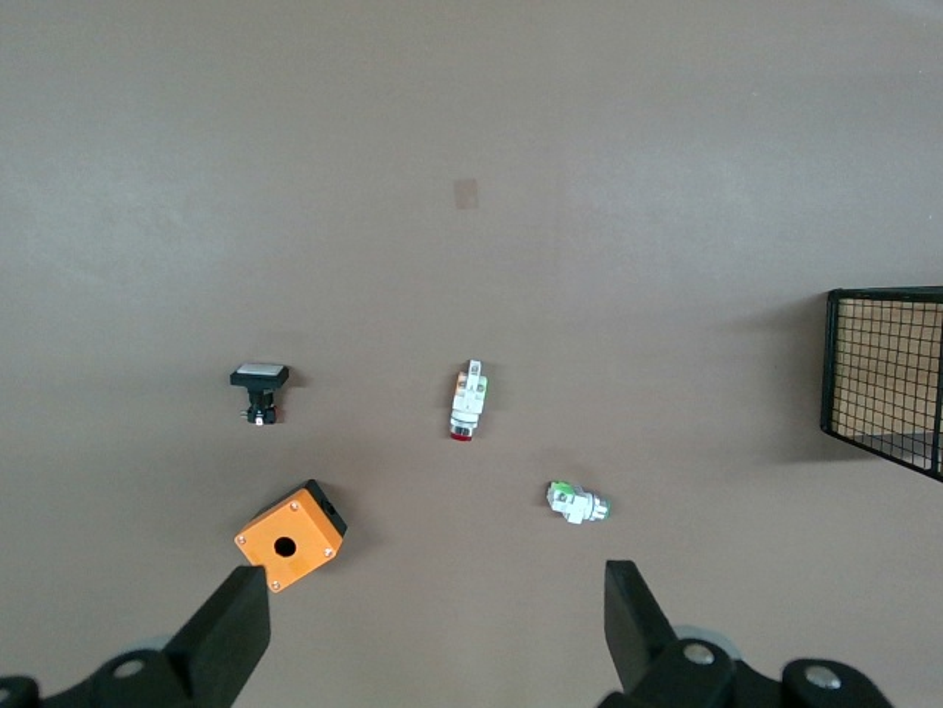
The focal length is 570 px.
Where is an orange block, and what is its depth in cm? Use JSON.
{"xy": [296, 537], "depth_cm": 56.2}
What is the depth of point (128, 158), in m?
0.567
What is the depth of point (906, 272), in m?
0.608
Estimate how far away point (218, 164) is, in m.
0.570
